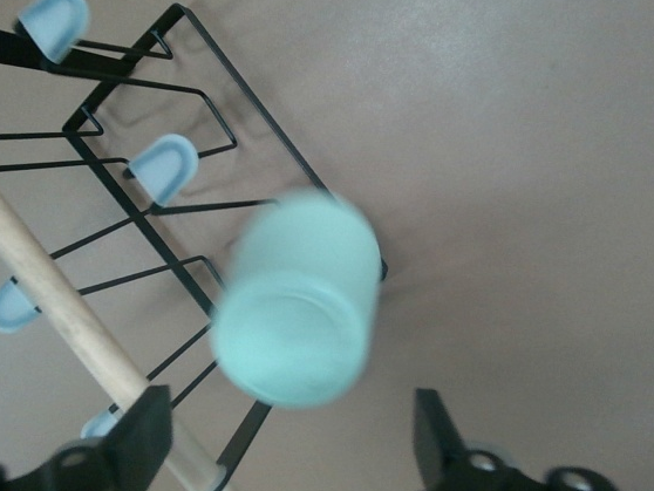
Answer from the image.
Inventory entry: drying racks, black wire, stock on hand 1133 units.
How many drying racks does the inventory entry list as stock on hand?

The entry lists 1133 units on hand.

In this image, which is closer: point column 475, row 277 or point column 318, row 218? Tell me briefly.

Should be point column 318, row 218.

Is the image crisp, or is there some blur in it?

Somewhat blurry

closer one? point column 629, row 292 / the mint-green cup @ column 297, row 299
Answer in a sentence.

It's the mint-green cup @ column 297, row 299.

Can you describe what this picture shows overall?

A black wire rack with pale blue tips on its prongs sits on a plain greyish-beige surface, with a mint-green cup on or above it. A pale wooden-looking rod crosses the left side. Dark gripper parts show along the bottom edge.

